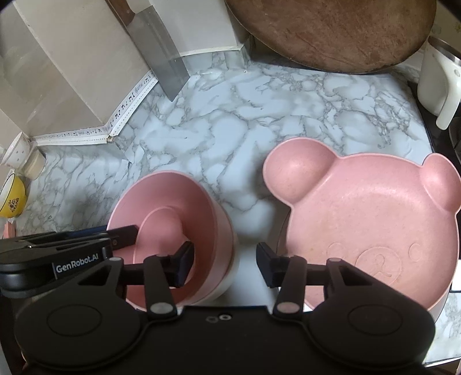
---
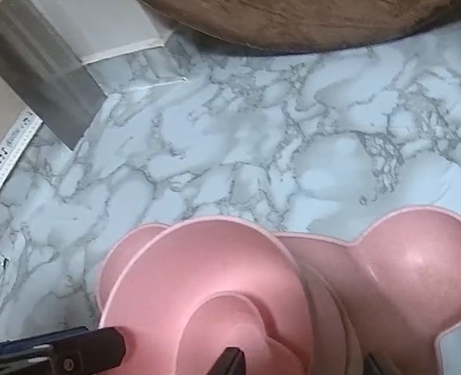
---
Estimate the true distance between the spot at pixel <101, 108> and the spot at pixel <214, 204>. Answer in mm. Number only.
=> 278
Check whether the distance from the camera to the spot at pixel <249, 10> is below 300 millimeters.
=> No
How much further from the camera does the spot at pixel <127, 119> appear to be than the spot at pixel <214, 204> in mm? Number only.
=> 153
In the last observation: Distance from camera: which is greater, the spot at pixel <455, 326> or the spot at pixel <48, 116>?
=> spot at pixel <48, 116>
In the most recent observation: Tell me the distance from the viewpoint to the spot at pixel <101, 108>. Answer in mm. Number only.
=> 597
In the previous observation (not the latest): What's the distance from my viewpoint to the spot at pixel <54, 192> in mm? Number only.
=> 369
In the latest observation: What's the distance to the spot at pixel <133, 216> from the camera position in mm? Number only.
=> 432
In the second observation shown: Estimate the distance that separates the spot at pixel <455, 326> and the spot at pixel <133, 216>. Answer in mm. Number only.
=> 305
